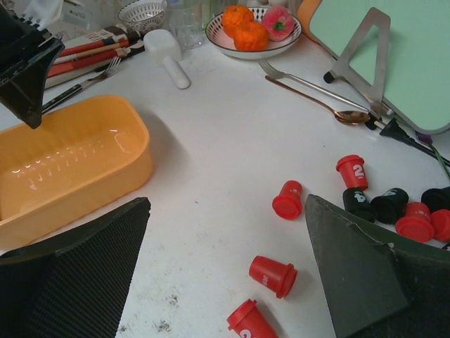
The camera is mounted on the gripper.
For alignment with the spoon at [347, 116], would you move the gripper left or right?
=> Right.
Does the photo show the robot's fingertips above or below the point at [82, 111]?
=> Below.
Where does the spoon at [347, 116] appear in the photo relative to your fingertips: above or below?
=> Above.
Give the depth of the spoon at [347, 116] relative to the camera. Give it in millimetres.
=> 439 mm.
